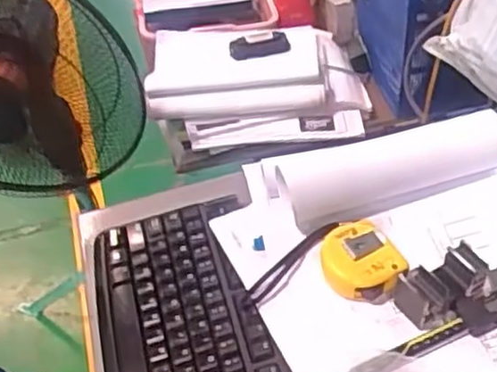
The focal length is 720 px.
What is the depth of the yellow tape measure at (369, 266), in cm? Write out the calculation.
Edge pixels: (328, 233), (390, 294)
Physical span ≈ 7.7 cm
Apparent span = sqrt((390 - 328)^2 + (294 - 233)^2) = 87 px
Depth = focal length * physical span / apparent span = 720 * 7.7 / 87 = 63.7 cm
